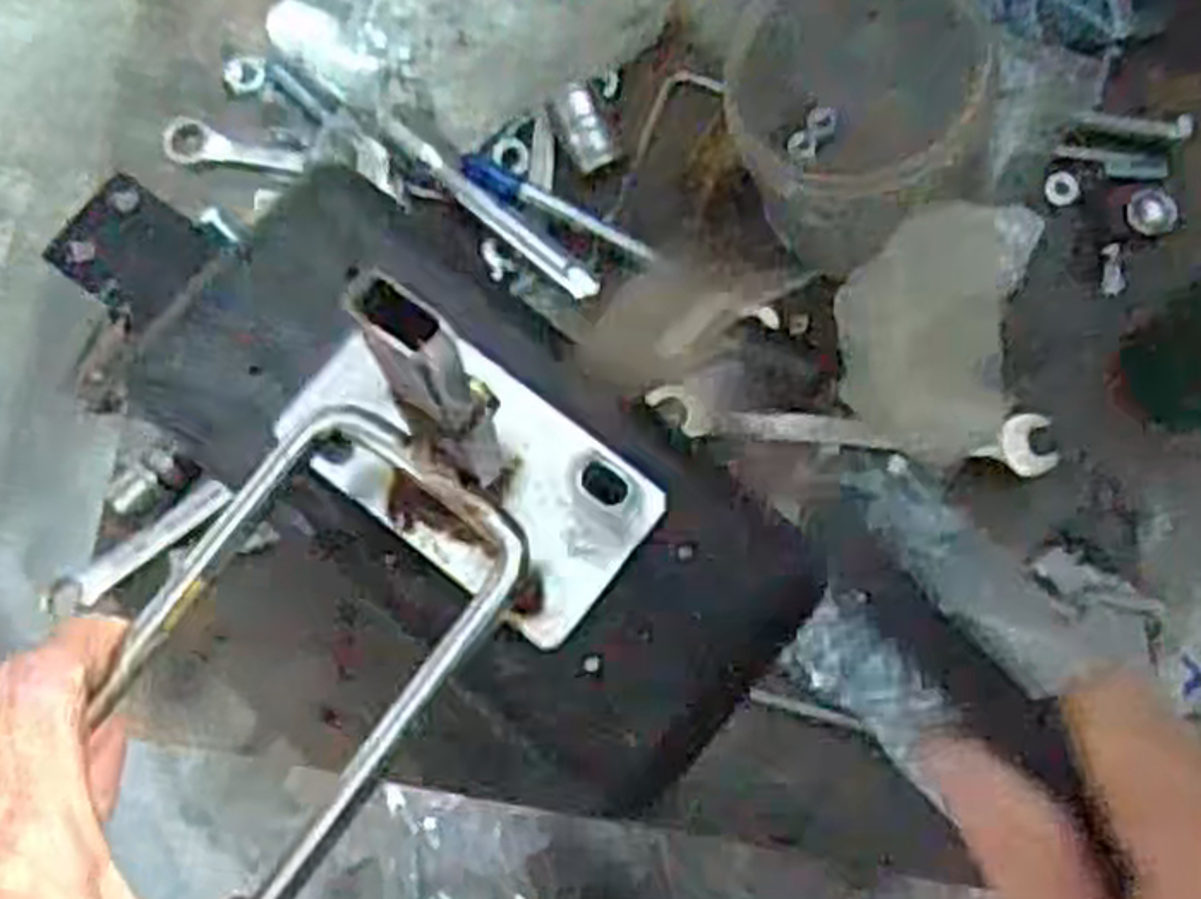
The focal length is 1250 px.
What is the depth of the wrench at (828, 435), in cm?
51.4
